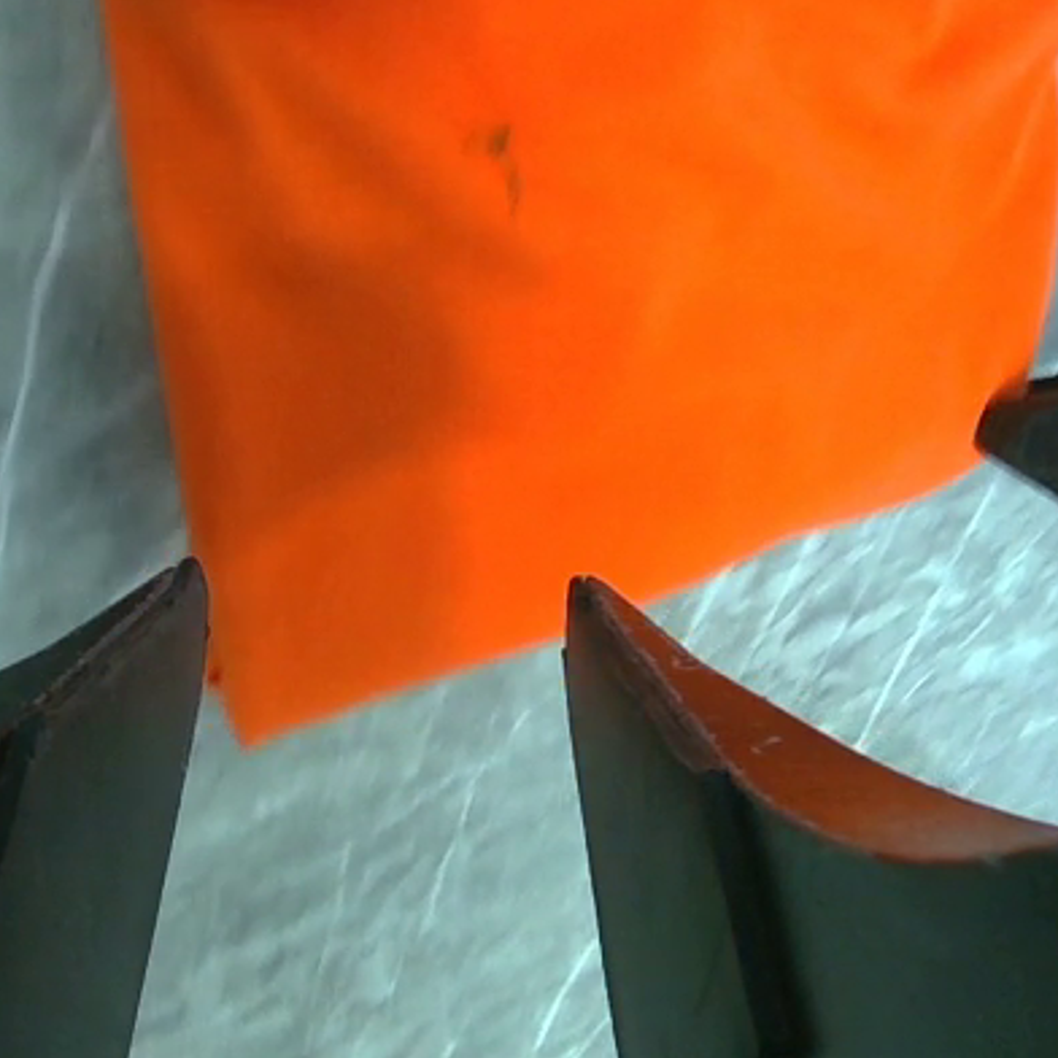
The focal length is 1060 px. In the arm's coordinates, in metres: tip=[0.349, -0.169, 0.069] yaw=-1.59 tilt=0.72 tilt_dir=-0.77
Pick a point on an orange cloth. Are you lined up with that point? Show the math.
Orange cloth: pixel (600, 165)
Where the gripper would land if lowered vertically: (272, 497)
Gap right in the image ≈ 0.064 m
Gap up in the image ≈ 0.052 m
Image right, in the arm's axes = (cos(yaw), sin(yaw)) = (cos(-1.59), sin(-1.59)) = (-0.019, -1.000)
Image up, in the arm's axes = (-sin(yaw), cos(yaw)) = (1.000, -0.019)
Move = gap right × image right + gap up × image up = 0.064 × (-0.019, -1.000) + 0.052 × (1.000, -0.019) = (0.051, -0.065) m
Target = tip + move = (0.349, -0.169) + (0.051, -0.065) = (0.400, -0.234) m
Length of the move = √(0.051² + (-0.065)²) = 0.083 m
Lined up (within 0.02 m)? 0.083 ≥ 0.02, so no
